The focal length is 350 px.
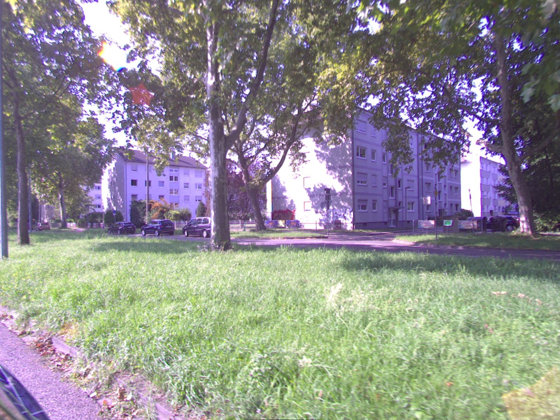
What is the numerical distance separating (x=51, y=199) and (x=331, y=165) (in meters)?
60.2

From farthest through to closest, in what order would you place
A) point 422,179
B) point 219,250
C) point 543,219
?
1. point 422,179
2. point 543,219
3. point 219,250

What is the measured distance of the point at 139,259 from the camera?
8989 mm

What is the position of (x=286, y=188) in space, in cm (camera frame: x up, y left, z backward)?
(248, -83, -4196)

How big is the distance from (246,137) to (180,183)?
63669 millimetres

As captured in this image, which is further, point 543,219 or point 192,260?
point 543,219

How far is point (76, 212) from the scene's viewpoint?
2941 inches

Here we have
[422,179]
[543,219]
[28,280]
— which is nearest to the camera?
[28,280]

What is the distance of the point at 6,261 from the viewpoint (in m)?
9.59

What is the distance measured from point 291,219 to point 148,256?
3161cm

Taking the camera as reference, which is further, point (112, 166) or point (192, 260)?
point (112, 166)

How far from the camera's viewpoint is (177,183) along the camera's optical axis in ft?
246

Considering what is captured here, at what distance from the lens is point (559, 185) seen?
25472 millimetres

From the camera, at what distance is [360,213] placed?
120 ft

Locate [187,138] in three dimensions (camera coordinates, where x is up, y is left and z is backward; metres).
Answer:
(6.71, 8.90, -33.88)

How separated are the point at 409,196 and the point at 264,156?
75.3ft

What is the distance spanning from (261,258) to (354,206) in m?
27.4

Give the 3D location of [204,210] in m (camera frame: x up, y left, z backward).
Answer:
(-0.09, 9.84, -45.69)

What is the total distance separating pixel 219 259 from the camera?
29.9 ft

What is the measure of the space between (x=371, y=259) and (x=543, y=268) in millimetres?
3269

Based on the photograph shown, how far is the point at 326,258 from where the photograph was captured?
29.0 feet

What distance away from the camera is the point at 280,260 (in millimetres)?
8767

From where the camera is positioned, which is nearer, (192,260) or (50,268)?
(50,268)
